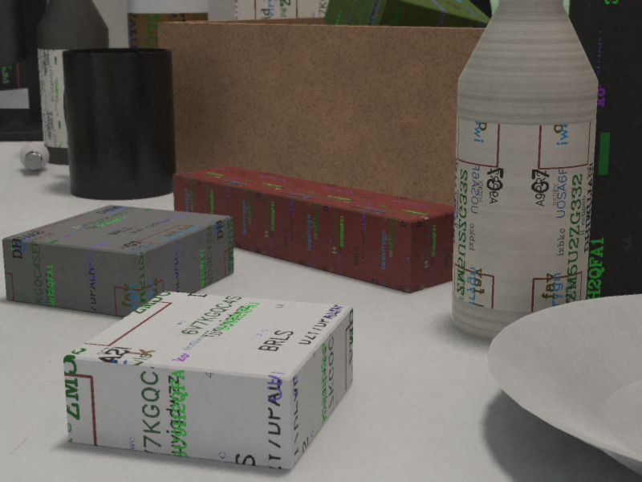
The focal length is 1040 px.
range to the box at (212, 378) ... 31.9 centimeters
front-most of the spot at (169, 139), the spot at (288, 9) ... The spot at (169, 139)
direct distance the bulb at (34, 156)–the spot at (288, 9) ... 40.5 centimeters
